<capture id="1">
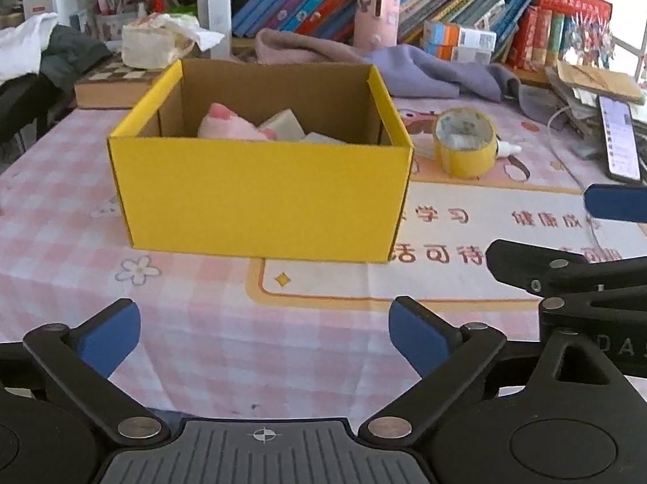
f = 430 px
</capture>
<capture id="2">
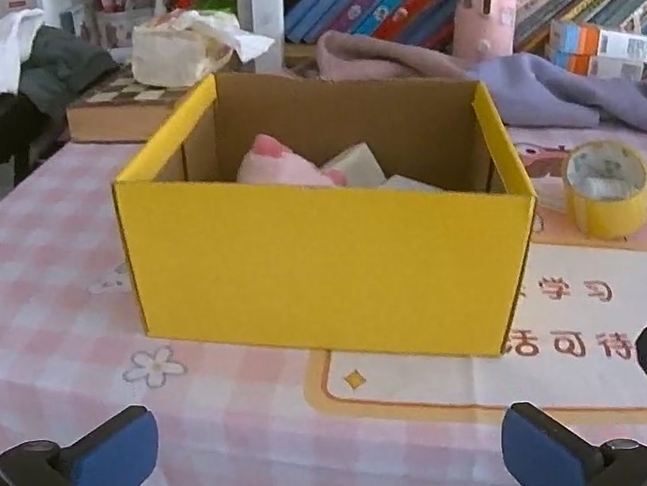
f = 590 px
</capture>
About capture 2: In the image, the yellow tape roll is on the right.
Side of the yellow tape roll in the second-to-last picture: right.
